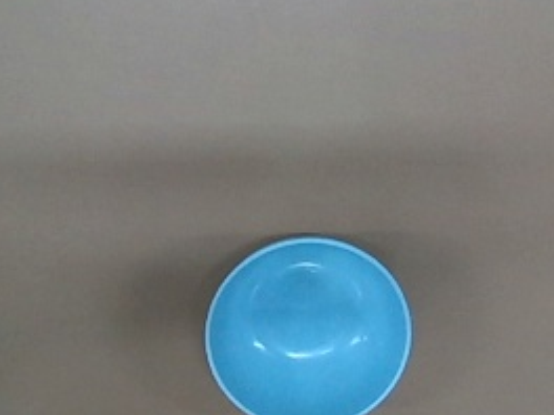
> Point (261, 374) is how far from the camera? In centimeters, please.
Roughly 57.3cm from the viewpoint.
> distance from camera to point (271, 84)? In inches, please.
Point (271, 84) sits about 21.7in away.
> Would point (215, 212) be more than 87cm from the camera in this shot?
No
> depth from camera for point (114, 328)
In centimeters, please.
About 59.3cm.
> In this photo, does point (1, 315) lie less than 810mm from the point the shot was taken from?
Yes
